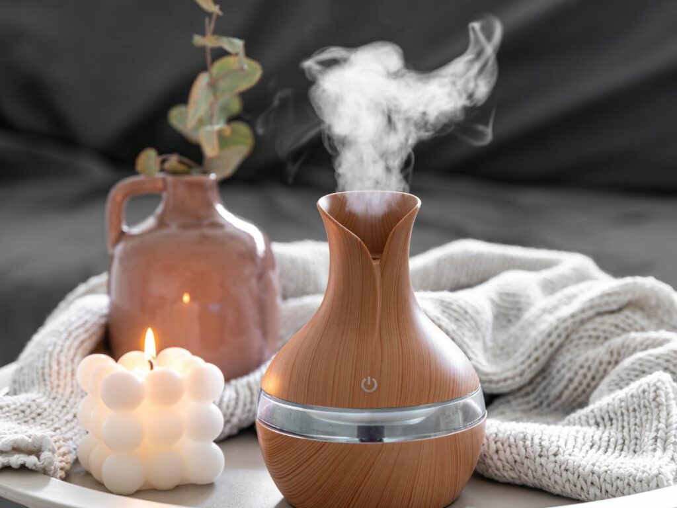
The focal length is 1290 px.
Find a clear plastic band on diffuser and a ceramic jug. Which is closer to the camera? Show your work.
Clear plastic band on diffuser: pixel (370, 421), depth: about 53.8 cm
Ceramic jug: pixel (192, 275), depth: about 68.7 cm
Depths: 53.8 < 68.7
Closer to the camera: clear plastic band on diffuser
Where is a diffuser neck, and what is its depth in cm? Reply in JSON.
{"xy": [369, 250], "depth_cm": 57.9}
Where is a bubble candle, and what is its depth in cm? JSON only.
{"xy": [150, 419], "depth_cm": 59.3}
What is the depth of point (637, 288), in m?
0.709
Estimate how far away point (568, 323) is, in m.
0.704
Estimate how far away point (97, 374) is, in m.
0.597
